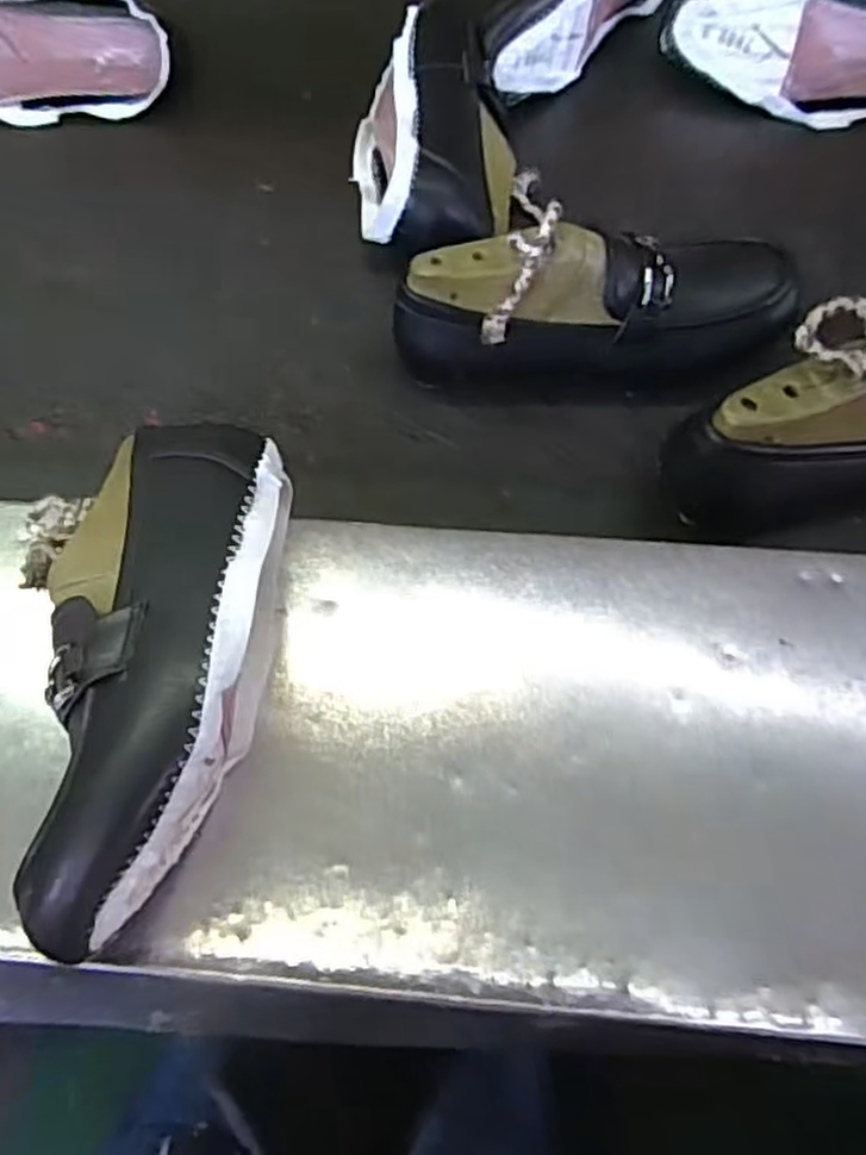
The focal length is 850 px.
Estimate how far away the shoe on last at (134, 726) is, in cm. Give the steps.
Endpoints: (155, 424), (97, 954)
Physical size ≈ 24.1 cm
Size in the image = √((155 − 97)² + (954 − 424)²) = 533 px
Distance = focal length × physical size ÷ size in the image = 850 × 24.1 ÷ 533 = 38.4 cm
